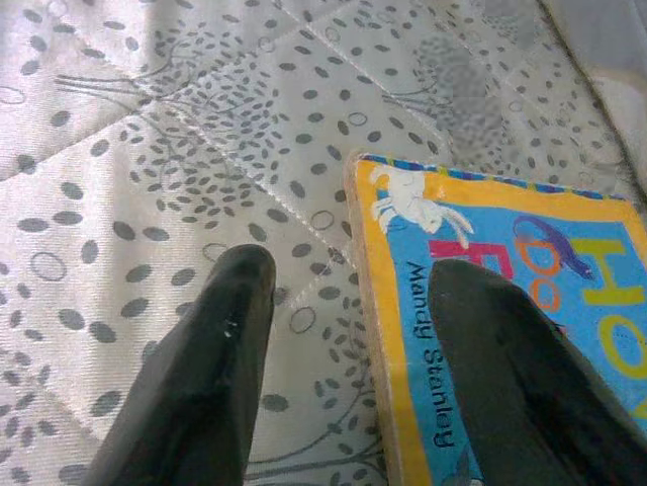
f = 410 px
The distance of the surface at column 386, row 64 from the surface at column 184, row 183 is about 12.6 cm.
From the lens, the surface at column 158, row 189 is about 14.9 cm away.
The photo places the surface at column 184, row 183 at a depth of 15.3 cm.
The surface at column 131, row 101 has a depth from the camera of 16.3 cm.
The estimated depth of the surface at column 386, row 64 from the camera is 21.4 cm.
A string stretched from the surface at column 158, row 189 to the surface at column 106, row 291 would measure 4.1 cm.
